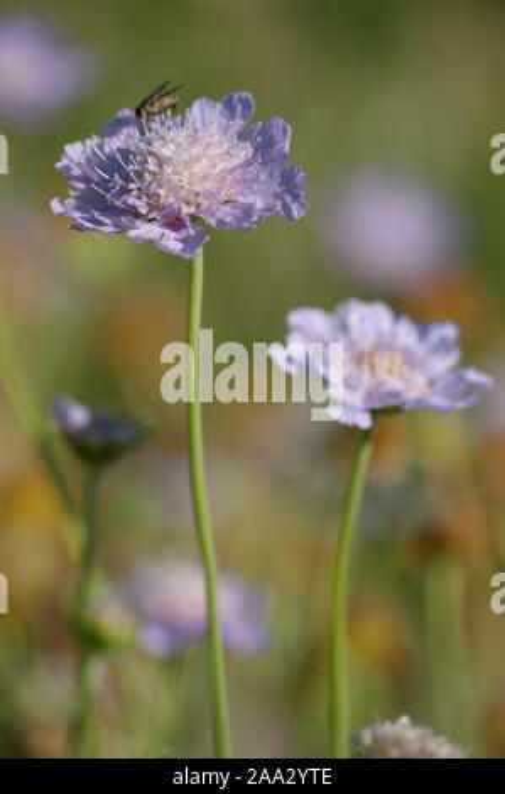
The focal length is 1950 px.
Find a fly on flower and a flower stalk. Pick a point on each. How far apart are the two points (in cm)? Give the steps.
Fly on flower: at (157, 102), depth: about 30.1 cm
Flower stalk: at (203, 524), depth: about 27.3 cm
Difference across the image: about 6.4 cm
Depth difference = 30.1 - 27.3 = 2.8 cm
Straight-line distance = sqrt(difference across the image^2 + depth difference^2) = sqrt(6.4^2 + 2.8^2) = 7.0 cm
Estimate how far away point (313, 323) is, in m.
0.312
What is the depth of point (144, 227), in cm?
28.0
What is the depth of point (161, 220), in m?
0.281
